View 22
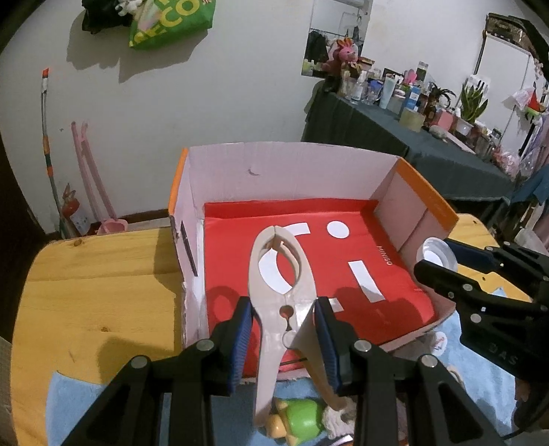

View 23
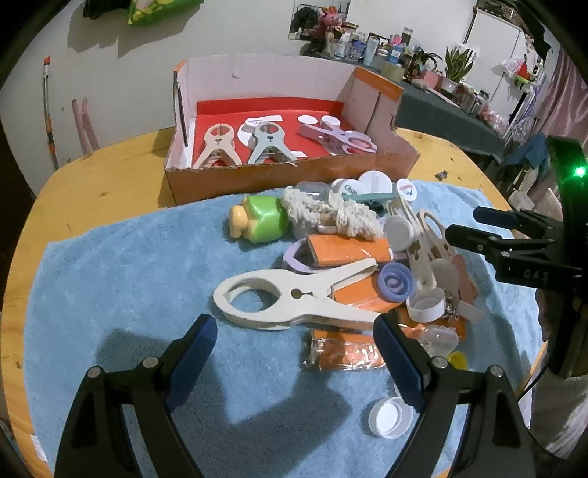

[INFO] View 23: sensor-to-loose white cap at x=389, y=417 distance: 11.7 cm
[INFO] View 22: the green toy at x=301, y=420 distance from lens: 11.6 cm
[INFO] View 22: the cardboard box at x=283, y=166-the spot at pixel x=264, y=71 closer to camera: The cardboard box at x=283, y=166
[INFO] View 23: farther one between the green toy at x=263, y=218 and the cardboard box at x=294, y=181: The cardboard box
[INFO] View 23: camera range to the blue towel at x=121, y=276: 14.5 cm
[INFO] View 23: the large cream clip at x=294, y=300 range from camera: 13.4 cm
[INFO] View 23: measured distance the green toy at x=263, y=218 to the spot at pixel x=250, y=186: 5.4 cm
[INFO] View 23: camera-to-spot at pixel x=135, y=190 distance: 20.3 cm
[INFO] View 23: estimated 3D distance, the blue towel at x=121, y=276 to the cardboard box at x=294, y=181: 17.6 cm
